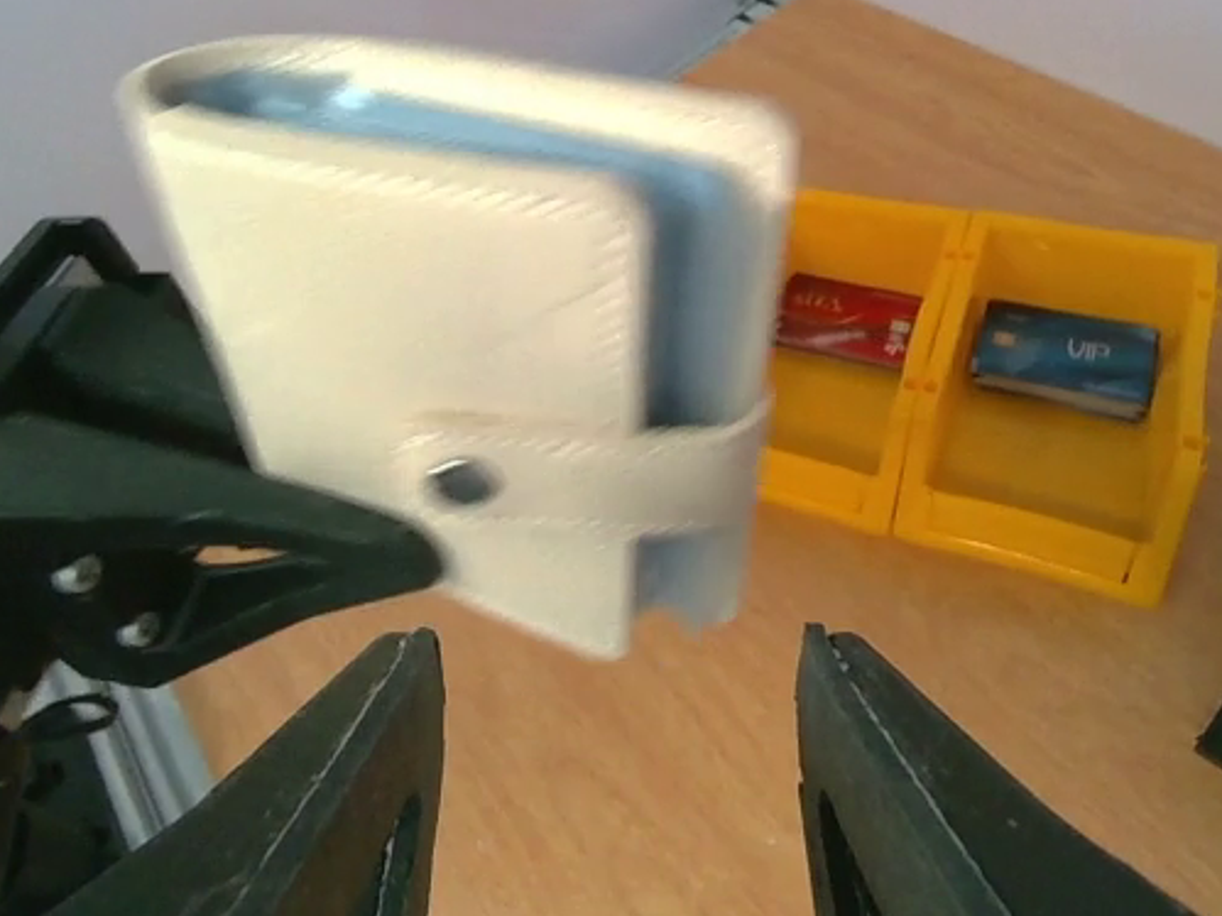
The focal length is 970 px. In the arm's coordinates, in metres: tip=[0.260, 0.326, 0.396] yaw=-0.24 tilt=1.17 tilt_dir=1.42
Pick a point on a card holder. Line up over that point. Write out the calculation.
Card holder: pixel (437, 317)
Where the gripper would land: below the image
Error right in the image ≈ -0.023 m
Error up in the image ≈ 0.048 m
Image right, in the arm's axes = (cos(yaw), sin(yaw)) = (cos(-0.24), sin(-0.24)) = (0.971, -0.238)
Image up, in the arm's axes = (-sin(yaw), cos(yaw)) = (0.238, 0.971)
Move = error right · image right + error up · image up = -0.023 · (0.971, -0.238) + 0.048 · (0.238, 0.971) = (-0.011, 0.052) m
New position = tip + move = (0.260, 0.326) + (-0.011, 0.052) = (0.249, 0.378) m
Distance to move = √((-0.011)² + 0.052²) = 0.053 m
Lined up already (within 0.02 m)? 0.053 ≥ 0.02, so no
